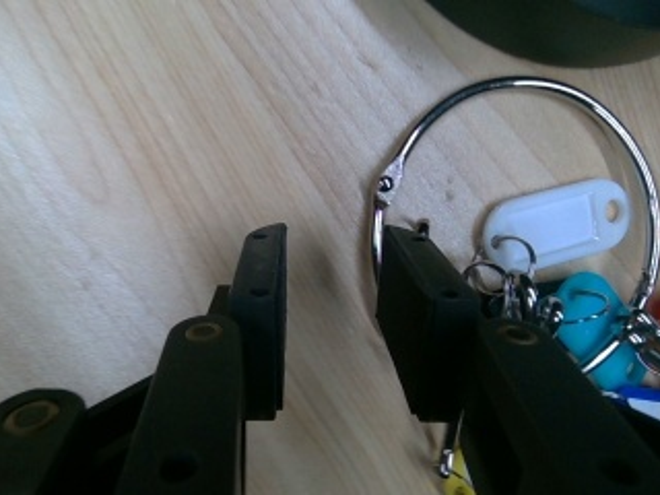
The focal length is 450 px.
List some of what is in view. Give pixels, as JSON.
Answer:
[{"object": "key ring", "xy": [520, 186]}]

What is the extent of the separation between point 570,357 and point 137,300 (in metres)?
0.097

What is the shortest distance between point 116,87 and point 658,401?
0.557 feet

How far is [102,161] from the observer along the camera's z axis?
0.108 metres

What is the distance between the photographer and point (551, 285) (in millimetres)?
137

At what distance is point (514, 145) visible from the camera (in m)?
0.133

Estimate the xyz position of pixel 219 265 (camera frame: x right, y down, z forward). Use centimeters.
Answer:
(-2.9, 0.5, 11.7)

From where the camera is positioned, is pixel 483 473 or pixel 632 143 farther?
pixel 632 143

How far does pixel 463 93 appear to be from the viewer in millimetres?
125

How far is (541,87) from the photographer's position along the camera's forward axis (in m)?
0.130

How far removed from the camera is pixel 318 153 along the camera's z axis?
12.0cm

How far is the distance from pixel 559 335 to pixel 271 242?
3.56 inches

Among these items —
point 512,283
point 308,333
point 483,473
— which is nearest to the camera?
point 483,473

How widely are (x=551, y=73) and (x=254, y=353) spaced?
118 mm

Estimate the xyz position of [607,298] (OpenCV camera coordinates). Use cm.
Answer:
(7.9, 1.4, 13.4)

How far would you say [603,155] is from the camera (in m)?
0.140

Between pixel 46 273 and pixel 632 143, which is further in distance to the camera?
pixel 632 143

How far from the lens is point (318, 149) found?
4.73 inches
